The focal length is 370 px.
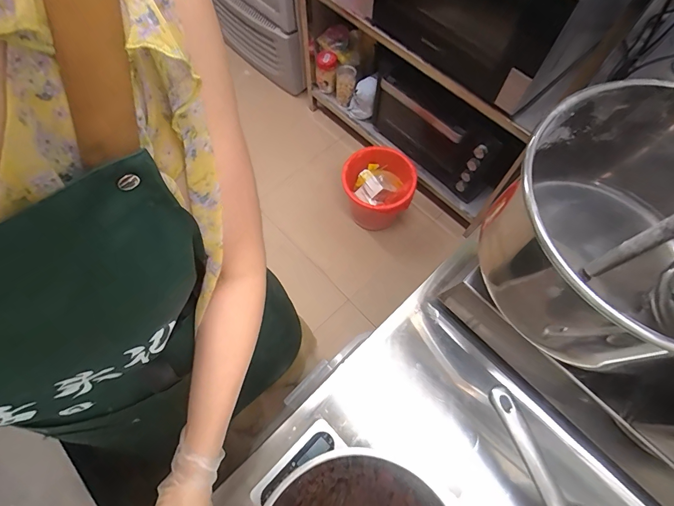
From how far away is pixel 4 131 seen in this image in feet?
0.559

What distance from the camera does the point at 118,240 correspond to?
8.90 inches

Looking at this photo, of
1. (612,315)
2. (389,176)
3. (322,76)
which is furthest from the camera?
(322,76)

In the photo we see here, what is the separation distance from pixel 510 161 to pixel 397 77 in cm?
46.6

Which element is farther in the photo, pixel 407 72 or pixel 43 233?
pixel 407 72

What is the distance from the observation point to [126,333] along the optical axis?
0.268m

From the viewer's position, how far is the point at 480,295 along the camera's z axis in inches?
20.13

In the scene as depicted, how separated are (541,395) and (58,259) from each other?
610 mm

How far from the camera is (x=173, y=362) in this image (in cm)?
38.8

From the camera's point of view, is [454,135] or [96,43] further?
[454,135]

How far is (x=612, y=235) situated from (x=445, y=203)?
3.400 feet

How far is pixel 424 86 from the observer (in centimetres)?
116.4

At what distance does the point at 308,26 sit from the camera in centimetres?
146.5

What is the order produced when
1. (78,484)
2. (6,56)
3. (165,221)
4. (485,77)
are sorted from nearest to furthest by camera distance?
(6,56), (165,221), (78,484), (485,77)

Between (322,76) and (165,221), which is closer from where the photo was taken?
(165,221)

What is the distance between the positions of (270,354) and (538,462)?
1.457 feet

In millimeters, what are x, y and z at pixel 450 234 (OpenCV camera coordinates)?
(479, -80, 1552)

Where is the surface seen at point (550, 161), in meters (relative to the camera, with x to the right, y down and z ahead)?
(0.287, -0.124, 0.494)

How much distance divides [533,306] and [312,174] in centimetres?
132.0

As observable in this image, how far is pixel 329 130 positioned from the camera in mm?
1768

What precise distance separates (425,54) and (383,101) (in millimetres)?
321

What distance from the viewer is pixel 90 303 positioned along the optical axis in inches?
9.22

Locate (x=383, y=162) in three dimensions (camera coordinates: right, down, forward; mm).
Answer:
(178, -346, 1404)
